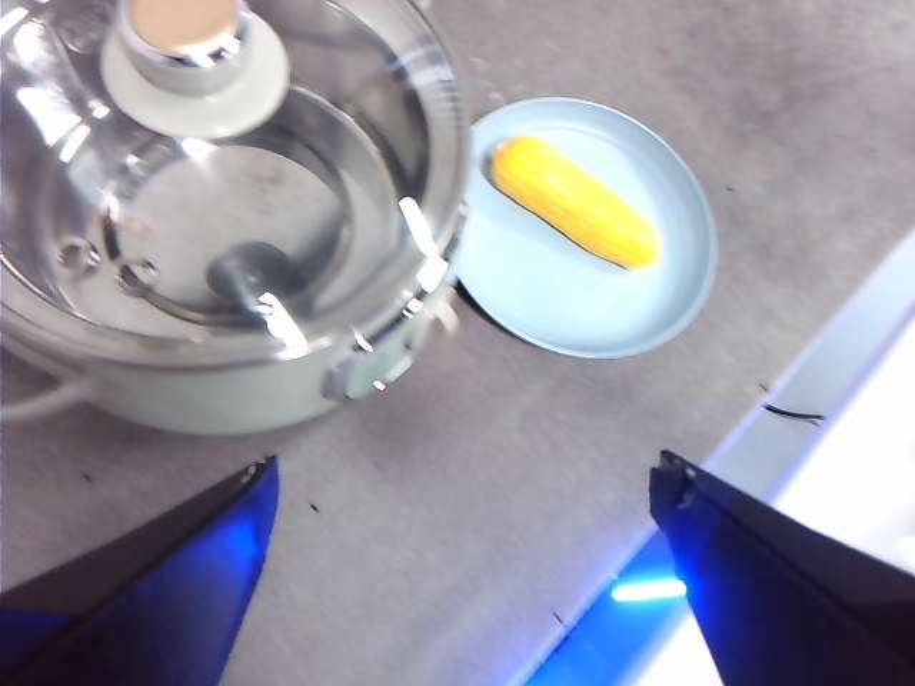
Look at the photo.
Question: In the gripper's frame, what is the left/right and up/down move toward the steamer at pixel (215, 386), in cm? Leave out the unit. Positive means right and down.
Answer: (-10.5, 4.0)

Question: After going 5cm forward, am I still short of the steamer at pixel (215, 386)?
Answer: yes

